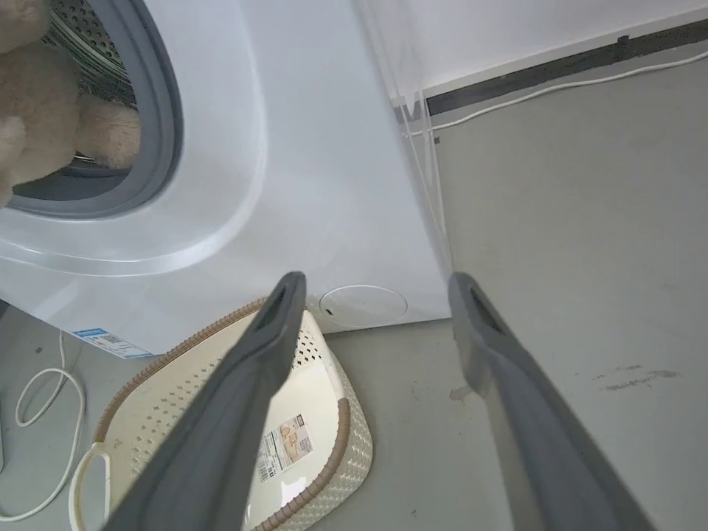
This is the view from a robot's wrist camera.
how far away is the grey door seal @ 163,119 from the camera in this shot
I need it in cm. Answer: Approx. 28.5 cm.
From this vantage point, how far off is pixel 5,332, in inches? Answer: Approx. 38.3 in.
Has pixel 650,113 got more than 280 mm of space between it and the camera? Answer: Yes.
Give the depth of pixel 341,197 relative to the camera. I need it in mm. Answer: Approx. 314 mm.
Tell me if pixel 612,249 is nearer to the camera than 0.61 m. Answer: Yes.
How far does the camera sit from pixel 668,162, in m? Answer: Approx. 0.525 m.
